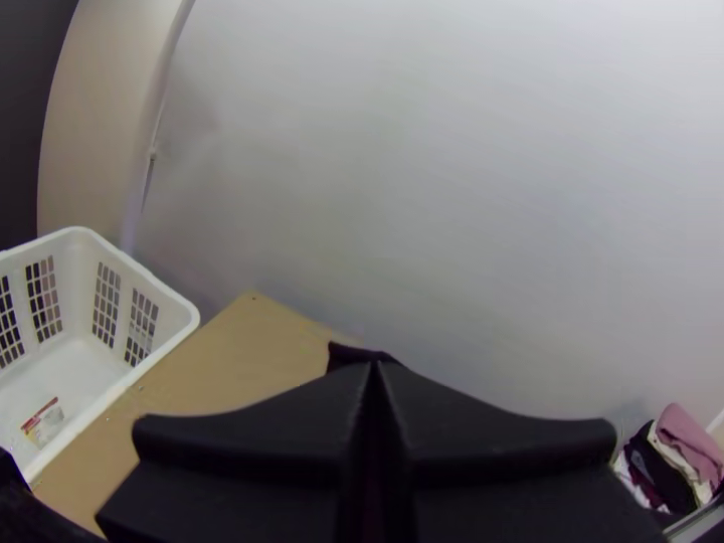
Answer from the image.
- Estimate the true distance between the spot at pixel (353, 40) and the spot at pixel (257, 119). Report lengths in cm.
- Looks like 24.2 centimetres.
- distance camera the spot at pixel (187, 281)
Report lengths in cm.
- Somewhere near 79.2 centimetres.
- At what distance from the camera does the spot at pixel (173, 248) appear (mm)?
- About 765 millimetres from the camera.
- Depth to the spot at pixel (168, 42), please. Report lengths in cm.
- It's about 57.1 centimetres away.
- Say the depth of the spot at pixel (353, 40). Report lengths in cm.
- The depth is 54.2 centimetres.
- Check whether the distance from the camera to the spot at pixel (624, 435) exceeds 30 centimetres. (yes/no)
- Yes.
